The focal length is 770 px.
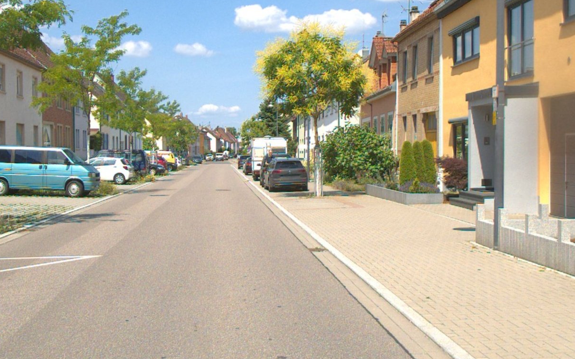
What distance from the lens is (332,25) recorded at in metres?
27.7

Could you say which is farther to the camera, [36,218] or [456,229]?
[36,218]

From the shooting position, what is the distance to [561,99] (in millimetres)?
19888

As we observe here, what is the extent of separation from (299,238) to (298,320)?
7614 millimetres

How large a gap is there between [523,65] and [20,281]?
16.1m

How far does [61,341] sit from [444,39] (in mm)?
25225

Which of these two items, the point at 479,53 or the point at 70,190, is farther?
the point at 70,190

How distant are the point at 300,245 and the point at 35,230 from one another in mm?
6892

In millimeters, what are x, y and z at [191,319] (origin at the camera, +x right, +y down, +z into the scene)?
(-935, 1302, 7472)

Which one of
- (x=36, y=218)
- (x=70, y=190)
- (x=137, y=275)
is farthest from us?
(x=70, y=190)

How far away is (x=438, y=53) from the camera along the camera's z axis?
100.0ft

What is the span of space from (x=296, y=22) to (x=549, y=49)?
36.1 feet

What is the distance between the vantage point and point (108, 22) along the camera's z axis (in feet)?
109

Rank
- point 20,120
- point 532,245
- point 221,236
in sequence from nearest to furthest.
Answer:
point 532,245, point 221,236, point 20,120

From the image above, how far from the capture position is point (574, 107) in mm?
19188

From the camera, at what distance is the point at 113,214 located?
21.6 meters

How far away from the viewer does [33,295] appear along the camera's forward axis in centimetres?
875

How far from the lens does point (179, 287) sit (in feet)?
30.8

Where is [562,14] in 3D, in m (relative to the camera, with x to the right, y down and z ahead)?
(6.65, -3.81, 19.09)

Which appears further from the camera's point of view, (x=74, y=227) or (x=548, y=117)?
(x=548, y=117)

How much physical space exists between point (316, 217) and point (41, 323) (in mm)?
12837

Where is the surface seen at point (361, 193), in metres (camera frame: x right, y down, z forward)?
(2.85, 0.50, 30.07)

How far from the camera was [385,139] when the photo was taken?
39.7 metres
